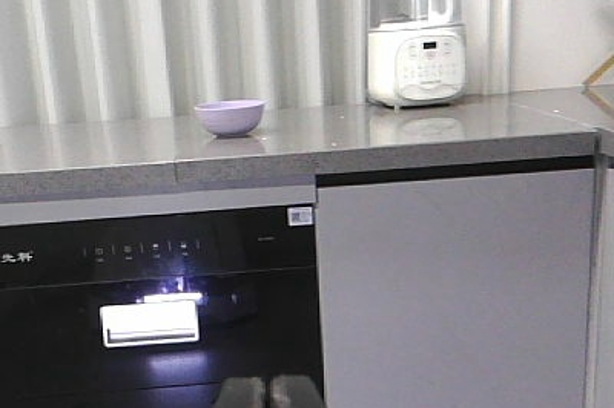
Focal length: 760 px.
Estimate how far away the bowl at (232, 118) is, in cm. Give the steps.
True size ≈ 11.2 cm
Edge pixels: (198, 118), (260, 118)
Size in pixels = 260 - 198 = 62 px
Depth = focal length * true size / size in pixels = 760 * 11.2 / 62 = 137.3 cm
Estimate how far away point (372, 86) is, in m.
1.715
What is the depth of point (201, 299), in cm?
129.3
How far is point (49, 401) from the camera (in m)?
1.336
